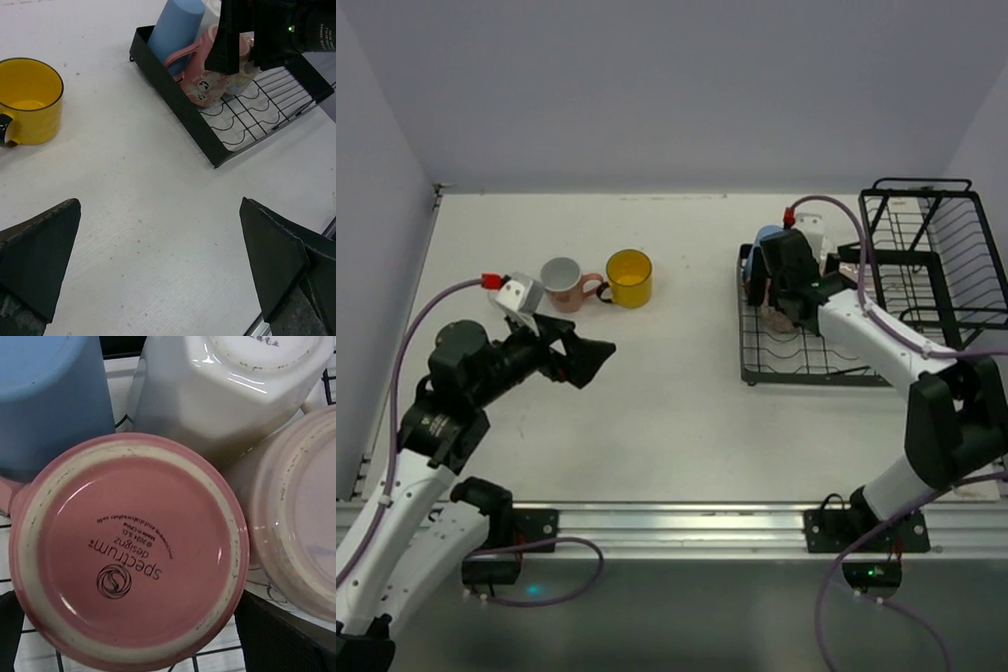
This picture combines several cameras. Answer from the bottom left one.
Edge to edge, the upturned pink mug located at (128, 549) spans 0.08 m.
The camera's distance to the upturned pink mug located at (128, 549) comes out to 0.12 m.
